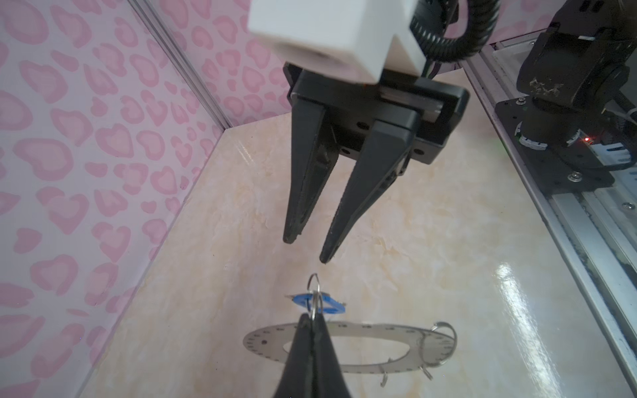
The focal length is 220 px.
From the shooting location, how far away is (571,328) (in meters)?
0.229

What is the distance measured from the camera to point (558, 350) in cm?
22.4

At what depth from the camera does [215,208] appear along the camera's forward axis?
54.0 cm

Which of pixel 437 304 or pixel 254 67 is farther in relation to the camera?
pixel 254 67

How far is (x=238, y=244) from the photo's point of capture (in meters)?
0.449

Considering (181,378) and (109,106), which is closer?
(181,378)

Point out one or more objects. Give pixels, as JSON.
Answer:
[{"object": "key ring", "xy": [433, 348]}]

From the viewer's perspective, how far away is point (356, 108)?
0.116 metres

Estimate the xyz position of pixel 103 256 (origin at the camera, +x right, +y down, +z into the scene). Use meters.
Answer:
(-0.425, 0.112, 0.455)

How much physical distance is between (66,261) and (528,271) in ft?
2.361

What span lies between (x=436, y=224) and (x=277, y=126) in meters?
0.496

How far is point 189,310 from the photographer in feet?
1.310

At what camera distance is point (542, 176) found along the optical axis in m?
0.316

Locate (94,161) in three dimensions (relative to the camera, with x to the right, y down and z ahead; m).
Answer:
(-0.444, -0.071, 0.456)

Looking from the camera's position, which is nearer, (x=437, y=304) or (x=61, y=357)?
(x=437, y=304)

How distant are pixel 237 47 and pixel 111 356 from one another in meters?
0.715

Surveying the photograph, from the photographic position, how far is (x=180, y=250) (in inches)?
19.60

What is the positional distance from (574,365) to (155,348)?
1.812ft
